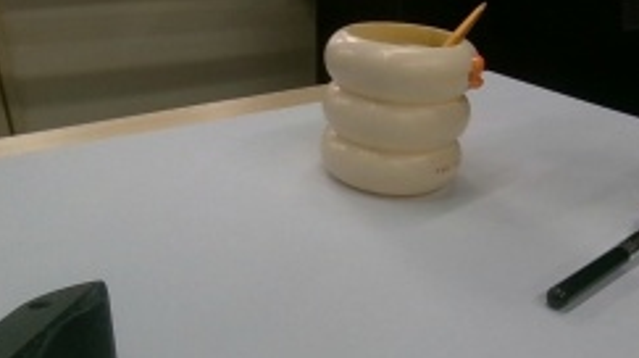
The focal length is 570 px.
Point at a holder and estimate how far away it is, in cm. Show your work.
Pixel: (398, 106)
Edges: (324, 101), (466, 101)
Size in pixels = 466 - 324 = 142 px
Actual size ≈ 9.4 cm
Distance from the camera = focal length × actual size / size in pixels = 570 × 9.4 / 142 = 37.7 cm
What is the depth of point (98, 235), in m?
0.327
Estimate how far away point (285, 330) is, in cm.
26.7
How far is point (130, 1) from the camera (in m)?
1.455
